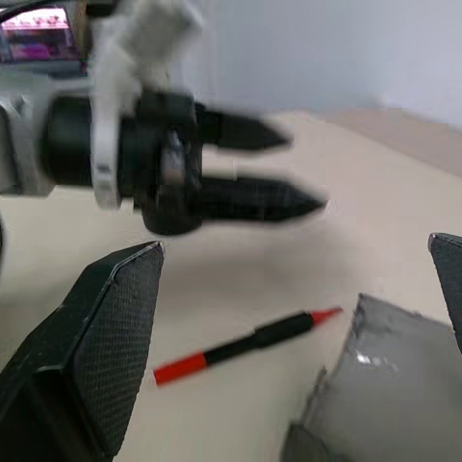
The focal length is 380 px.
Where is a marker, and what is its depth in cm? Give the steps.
Position in the image: (244, 343)
Edges: (153, 376), (340, 309)
Size in pixels = √((340 - 153)² + (376 - 309)²) = 199 px
Actual size ≈ 13.6 cm
Distance = focal length × actual size / size in pixels = 380 × 13.6 / 199 = 26.0 cm
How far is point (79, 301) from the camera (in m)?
0.067
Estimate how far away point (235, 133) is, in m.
0.250
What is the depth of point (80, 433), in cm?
6.2
